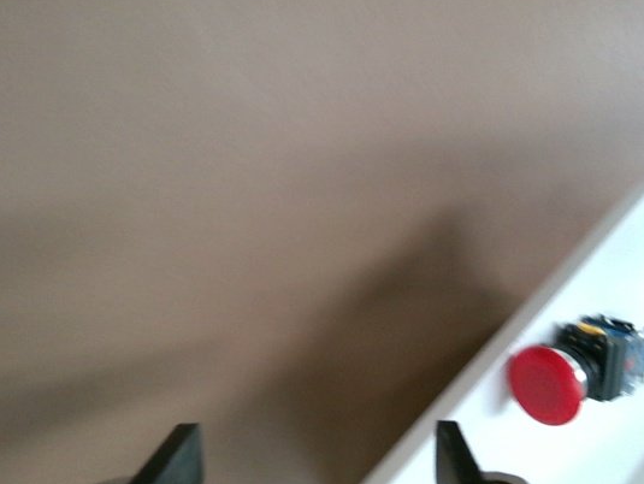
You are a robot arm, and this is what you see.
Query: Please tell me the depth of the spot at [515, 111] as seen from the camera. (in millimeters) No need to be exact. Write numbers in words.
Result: Three hundred eighty-seven millimetres
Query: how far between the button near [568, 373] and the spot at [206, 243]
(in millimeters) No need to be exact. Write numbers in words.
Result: Two hundred twenty-five millimetres
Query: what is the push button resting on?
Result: it seems to be on a plain white surface with a straight edge.
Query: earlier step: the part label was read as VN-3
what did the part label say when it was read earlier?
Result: the part label was read as VN-3.
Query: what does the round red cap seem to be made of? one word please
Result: plastic
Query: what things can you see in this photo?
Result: there's a push button with a red cap, a white surface, a plain brownish surface and the dark tips of a gripper.
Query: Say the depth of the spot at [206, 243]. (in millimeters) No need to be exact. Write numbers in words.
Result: Two hundred ninety-four millimetres
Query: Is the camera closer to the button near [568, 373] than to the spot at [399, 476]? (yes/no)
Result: No
